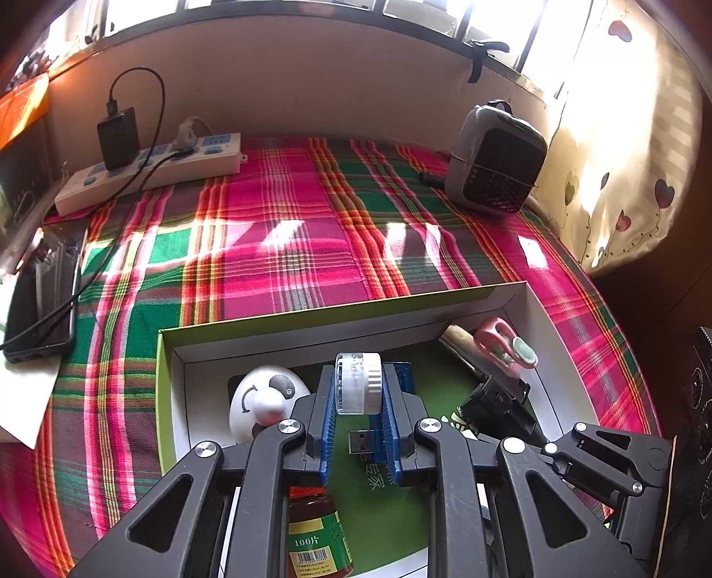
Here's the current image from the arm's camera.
line length the grey mini heater at 498,160 to the white panda-face gadget at 263,400 (mm) = 315
closer one (the white panda-face gadget at 263,400, the open green box at 311,318) = white panda-face gadget
Euclidean distance the spot at pixel 311,404 to the white power strip at 194,169 (mm) = 271
distance between the brown pill bottle at 318,534 and the open green box at 311,318 (mm) = 98
the white power strip at 194,169 depth value (mm) = 228
Euclidean the spot at pixel 249,196–the spot at pixel 575,189 (mm) = 578
the brown pill bottle at 318,534/the spot at pixel 198,335 closer to camera = brown pill bottle at 318,534
